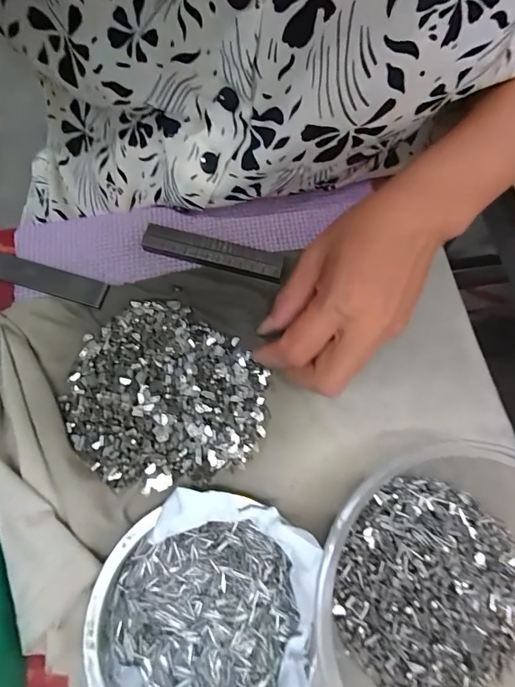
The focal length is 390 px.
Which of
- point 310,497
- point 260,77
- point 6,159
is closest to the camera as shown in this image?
point 260,77

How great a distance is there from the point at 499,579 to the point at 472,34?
26.3cm

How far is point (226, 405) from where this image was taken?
244 mm

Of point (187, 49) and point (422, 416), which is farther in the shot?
point (422, 416)

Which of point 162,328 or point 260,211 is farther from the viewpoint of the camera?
point 260,211

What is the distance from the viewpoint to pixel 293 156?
21.1 centimetres

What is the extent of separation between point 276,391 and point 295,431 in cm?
2.7

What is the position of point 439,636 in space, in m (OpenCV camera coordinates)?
(0.089, 0.143, 0.202)

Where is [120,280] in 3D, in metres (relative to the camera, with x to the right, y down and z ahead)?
(-0.096, -0.044, 0.267)

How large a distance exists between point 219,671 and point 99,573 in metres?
0.08

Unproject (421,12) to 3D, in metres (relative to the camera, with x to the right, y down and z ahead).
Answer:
(0.064, -0.131, 0.152)

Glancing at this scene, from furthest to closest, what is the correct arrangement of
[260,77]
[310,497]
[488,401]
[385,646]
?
1. [488,401]
2. [310,497]
3. [385,646]
4. [260,77]

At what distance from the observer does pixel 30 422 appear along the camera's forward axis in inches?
8.79

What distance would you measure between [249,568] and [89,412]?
0.13m

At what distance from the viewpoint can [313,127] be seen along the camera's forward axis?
0.633ft

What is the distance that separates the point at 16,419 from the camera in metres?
0.22

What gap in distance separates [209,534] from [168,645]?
0.186ft

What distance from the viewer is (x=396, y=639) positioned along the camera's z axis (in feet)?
0.67

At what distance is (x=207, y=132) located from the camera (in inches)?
9.05

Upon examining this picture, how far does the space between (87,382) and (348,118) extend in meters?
0.21

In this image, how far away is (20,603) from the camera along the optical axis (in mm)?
203

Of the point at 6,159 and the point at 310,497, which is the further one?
the point at 6,159

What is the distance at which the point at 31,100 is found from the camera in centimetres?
105.6
